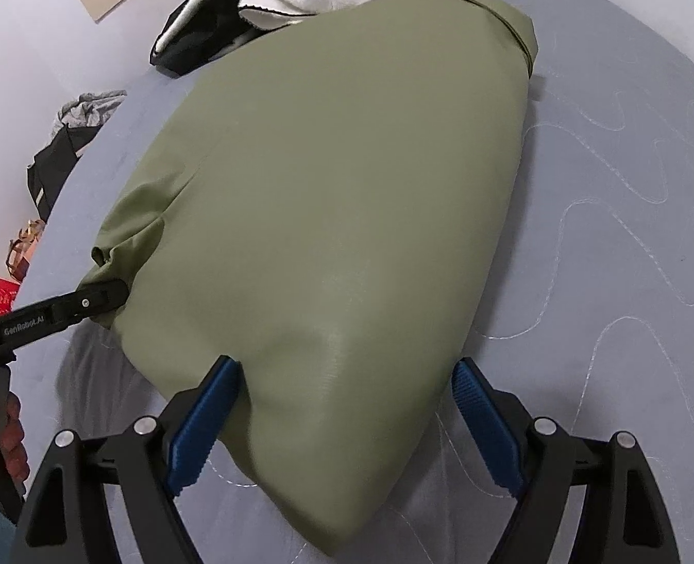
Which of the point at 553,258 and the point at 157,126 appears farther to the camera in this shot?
the point at 157,126

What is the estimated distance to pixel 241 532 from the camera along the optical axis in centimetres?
10.8

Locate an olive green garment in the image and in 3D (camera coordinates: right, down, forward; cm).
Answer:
[336,180], at (-0.4, -4.0, 12.0)

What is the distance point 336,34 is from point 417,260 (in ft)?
0.560

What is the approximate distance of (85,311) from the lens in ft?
0.487

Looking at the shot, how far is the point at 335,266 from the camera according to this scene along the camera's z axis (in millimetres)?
107

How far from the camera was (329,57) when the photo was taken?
0.155 m

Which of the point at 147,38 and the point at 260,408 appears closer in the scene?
the point at 260,408

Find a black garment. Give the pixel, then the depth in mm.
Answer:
[202, 36], 366 mm

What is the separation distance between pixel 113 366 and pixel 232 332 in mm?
131

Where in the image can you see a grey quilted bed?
(629,221)

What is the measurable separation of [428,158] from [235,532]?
189 millimetres

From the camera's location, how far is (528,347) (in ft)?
0.388

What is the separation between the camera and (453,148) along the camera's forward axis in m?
0.117

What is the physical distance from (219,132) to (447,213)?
0.145 m

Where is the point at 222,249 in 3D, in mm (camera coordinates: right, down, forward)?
(-56, -15, 134)

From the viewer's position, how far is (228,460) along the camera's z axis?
12.7cm

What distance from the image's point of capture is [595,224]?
0.135m

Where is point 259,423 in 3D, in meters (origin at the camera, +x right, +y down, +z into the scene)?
(-0.031, 0.050, 0.101)

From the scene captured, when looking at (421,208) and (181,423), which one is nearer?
(181,423)
